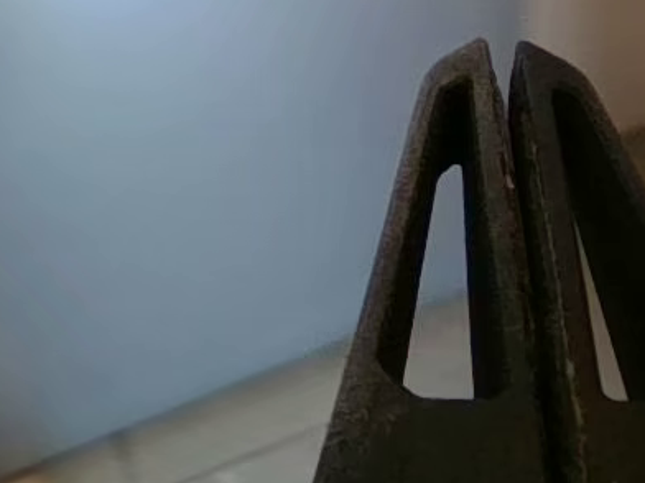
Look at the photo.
Prompt: Please report the distance between the lens and the surface at (637, 51).
Response: The distance between the lens and the surface at (637, 51) is 44.6 inches.

Prompt: the camera and the surface at (190, 230) more than 80 inches apart? (yes/no)
Response: no

Prompt: If I'm looking through this camera, how far away is the surface at (35, 411)?
Response: Along the camera's viewing axis, the surface at (35, 411) is 42.4 inches out.

